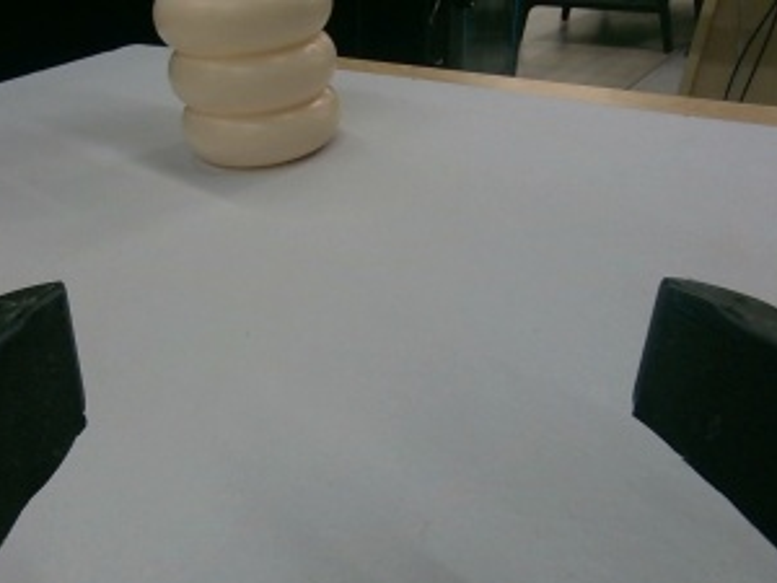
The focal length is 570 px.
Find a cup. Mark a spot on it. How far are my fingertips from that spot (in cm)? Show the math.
Where the fingertips would meet: pixel (362, 343), depth: about 11.2 cm
Cup: pixel (249, 81), depth: about 31.1 cm
Ahead = object depth - fingertip depth = 31.1 - 11.2 = 19.9 cm
Right of the fingertips: about -4.6 cm
Down from the fingertips: about -13.3 cm
Total distance = sqrt(ahead^2 + right^2 + down^2) = sqrt(19.9^2 + (-4.6)^2 + (-13.3)^2) = 24.4 cm
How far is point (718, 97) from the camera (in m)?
1.288
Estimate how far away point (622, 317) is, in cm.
20.6
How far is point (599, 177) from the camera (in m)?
0.295
